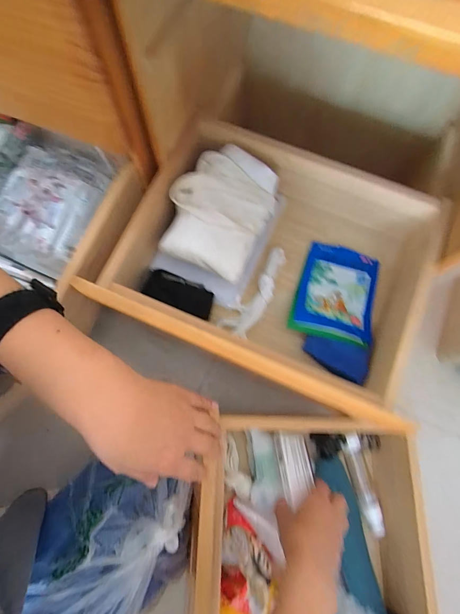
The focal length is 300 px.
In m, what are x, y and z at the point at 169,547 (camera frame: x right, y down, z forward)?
(-0.079, 0.315, 0.399)

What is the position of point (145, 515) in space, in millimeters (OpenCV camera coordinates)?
(-110, 270, 395)

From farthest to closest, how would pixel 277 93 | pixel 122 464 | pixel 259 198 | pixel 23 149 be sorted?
pixel 277 93 > pixel 23 149 > pixel 259 198 > pixel 122 464

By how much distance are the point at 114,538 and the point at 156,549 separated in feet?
0.198

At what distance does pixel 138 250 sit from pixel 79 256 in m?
0.087

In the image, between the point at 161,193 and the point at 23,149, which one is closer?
the point at 161,193

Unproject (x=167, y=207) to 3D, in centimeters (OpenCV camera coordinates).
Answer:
(-9.4, -15.0, 45.8)

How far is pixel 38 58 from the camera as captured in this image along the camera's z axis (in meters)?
0.294

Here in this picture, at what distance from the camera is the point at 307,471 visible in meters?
0.438

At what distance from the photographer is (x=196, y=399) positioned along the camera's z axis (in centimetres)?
30.3

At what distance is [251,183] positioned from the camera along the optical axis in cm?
43.1

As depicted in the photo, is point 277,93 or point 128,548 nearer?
point 128,548

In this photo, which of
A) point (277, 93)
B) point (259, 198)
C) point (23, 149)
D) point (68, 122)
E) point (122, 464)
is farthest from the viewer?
point (277, 93)

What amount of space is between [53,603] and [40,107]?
560 mm

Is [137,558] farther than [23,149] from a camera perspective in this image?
No

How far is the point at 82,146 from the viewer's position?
0.492 m

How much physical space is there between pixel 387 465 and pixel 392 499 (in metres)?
0.050

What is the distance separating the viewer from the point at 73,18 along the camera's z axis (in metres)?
0.248

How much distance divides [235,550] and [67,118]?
0.559 meters

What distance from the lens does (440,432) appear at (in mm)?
550

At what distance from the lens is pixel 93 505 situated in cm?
36.5

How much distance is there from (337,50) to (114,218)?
18.47 inches

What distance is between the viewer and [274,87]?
24.45 inches
